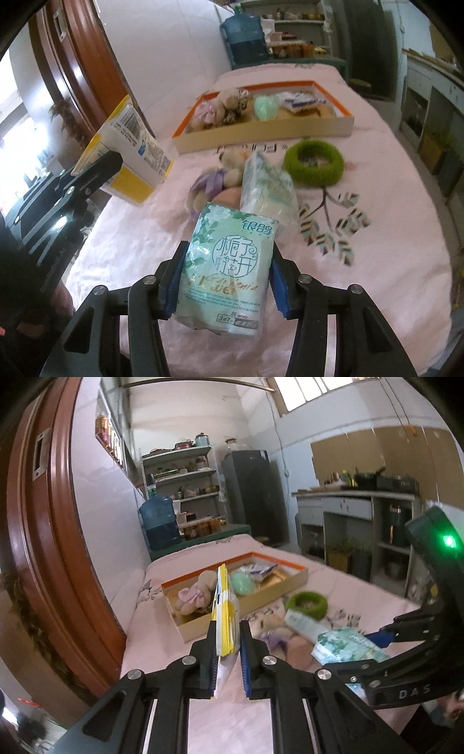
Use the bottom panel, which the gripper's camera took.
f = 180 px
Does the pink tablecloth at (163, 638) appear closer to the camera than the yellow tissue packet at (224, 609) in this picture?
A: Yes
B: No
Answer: B
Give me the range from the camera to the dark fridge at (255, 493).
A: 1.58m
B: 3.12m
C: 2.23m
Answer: C
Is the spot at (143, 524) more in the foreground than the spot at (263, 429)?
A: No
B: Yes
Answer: B
